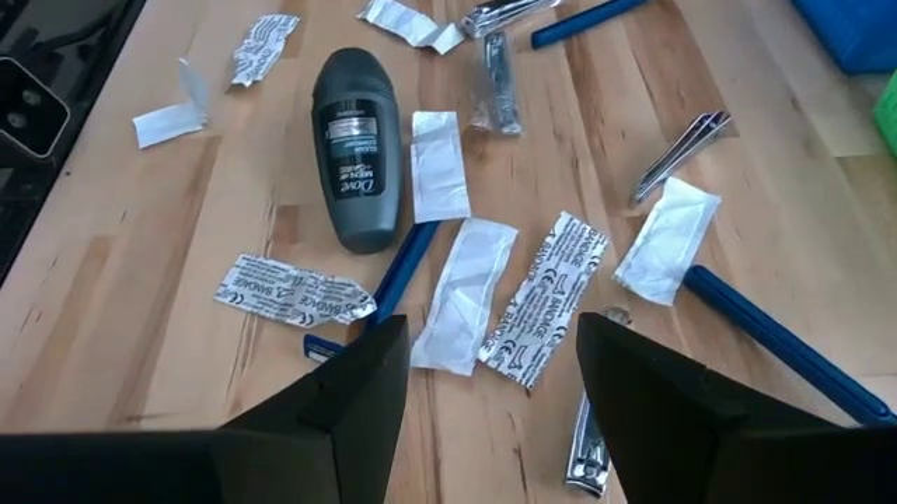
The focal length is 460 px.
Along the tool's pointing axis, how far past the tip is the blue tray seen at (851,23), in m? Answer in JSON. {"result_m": 0.201}
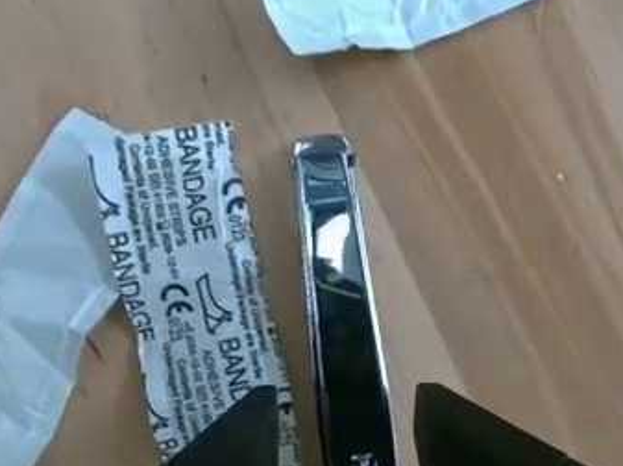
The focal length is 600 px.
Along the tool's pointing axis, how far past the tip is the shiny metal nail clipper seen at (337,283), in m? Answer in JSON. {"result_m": 0.016}
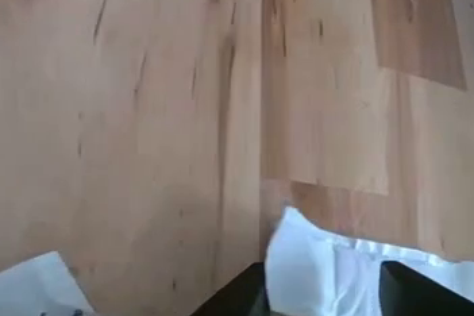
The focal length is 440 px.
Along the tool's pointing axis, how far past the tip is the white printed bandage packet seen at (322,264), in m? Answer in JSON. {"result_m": 0.010}
